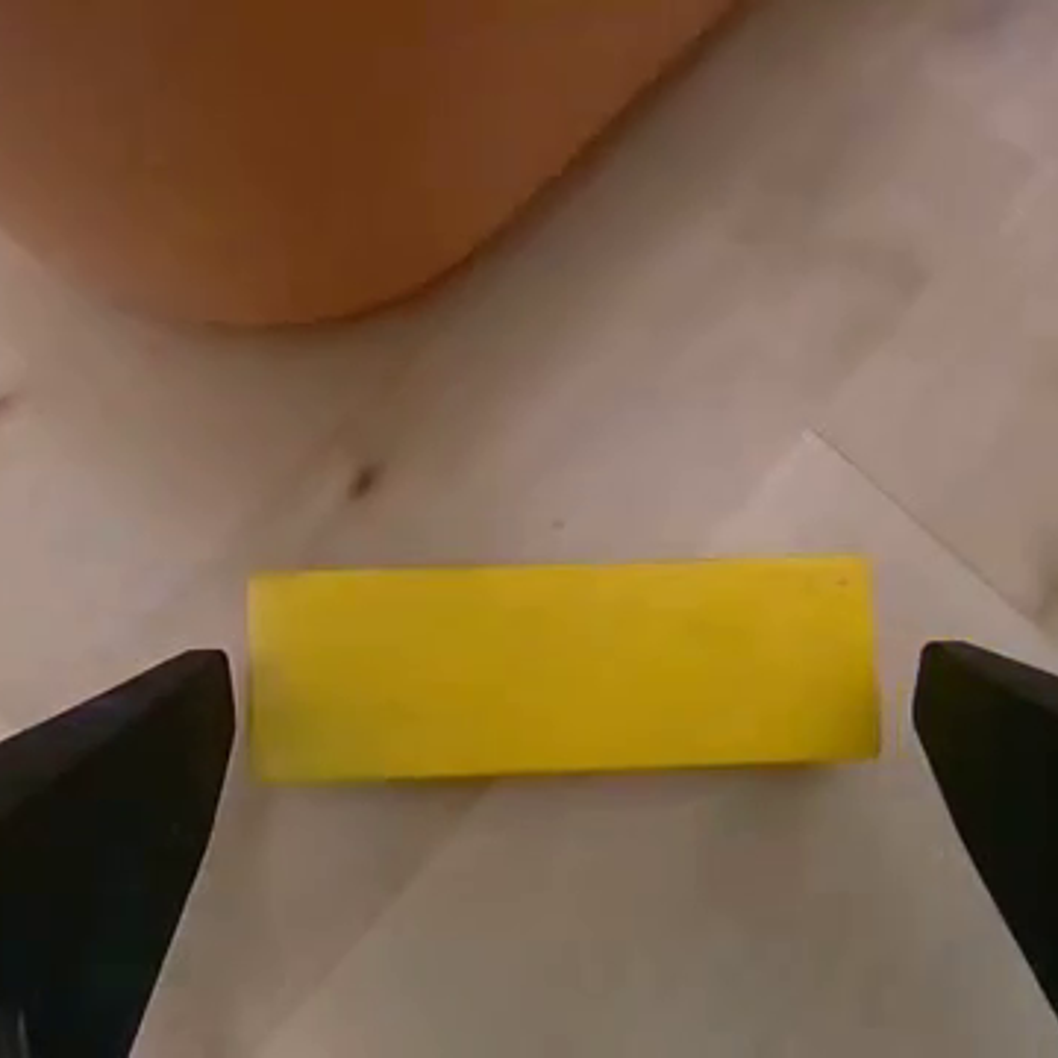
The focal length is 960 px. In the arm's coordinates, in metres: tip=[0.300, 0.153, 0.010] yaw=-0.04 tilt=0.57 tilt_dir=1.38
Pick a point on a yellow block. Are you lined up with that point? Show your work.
Yellow block: pixel (562, 668)
Spot straight below the gripper: (567, 704)
Error right in the picture ~ 0.000 m
Error up in the picture ~ 0.004 m
Picture right, in the arm's axes = (cos(yaw), sin(yaw)) = (cos(-0.04), sin(-0.04)) = (0.999, -0.040)
Picture up, in the arm's axes = (-sin(yaw), cos(yaw)) = (0.040, 0.999)
Move = error right * picture right + error up * picture up = 0.000 * (0.999, -0.040) + 0.004 * (0.040, 0.999) = (0.000, 0.004) m
Target = tip + move = (0.300, 0.153) + (0.000, 0.004) = (0.300, 0.157) m
Length of the move = sqrt(0.000**2 + 0.004**2) = 0.004 m
Lined up (within 0.02 m)? 0.004 < 0.02, so yes
